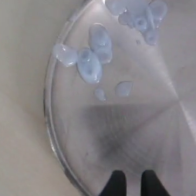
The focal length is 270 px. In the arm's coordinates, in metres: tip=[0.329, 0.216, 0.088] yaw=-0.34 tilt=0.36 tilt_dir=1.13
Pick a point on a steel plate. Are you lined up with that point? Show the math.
Steel plate: pixel (182, 103)
Spot straight below the gripper: (130, 159)
Offset right in the picture ≈ 0.040 m
Offset up in the picture ≈ 0.045 m
Picture right, in the arm's axes = (cos(yaw), sin(yaw)) = (cos(-0.34), sin(-0.34)) = (0.943, -0.333)
Picture up, in the arm's axes = (-sin(yaw), cos(yaw)) = (0.333, 0.943)
Move = offset right × picture right + offset up × picture up = 0.040 × (0.943, -0.333) + 0.045 × (0.333, 0.943) = (0.053, 0.029) m
Target = tip + move = (0.329, 0.216) + (0.053, 0.029) = (0.382, 0.245) m
Distance to move = √(0.053² + 0.029²) = 0.060 m
Lined up (within 0.02 m)? 0.060 ≥ 0.02, so no
